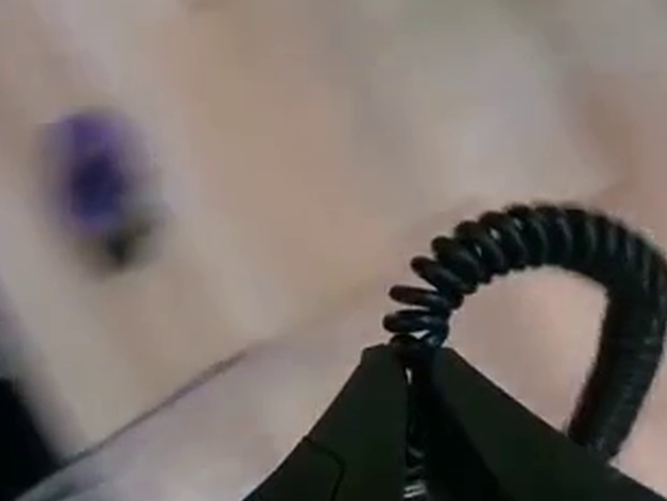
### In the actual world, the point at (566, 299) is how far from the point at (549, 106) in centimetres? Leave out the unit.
7.0

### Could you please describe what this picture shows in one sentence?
A black coiled cable arches above the dark parts of a gripper at the bottom of the view, with a blurry purple and dark object on a pale, out-of-focus surface to the left.

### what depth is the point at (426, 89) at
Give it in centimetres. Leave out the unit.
26.3

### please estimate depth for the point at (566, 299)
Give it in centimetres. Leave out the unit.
25.8

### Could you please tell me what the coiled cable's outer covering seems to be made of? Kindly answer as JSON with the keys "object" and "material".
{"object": "coiled cable", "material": "plastic or rubber"}

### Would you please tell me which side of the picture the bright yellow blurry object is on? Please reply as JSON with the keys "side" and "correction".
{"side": "left", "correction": "The blurry object is purple and dark, not bright yellow."}

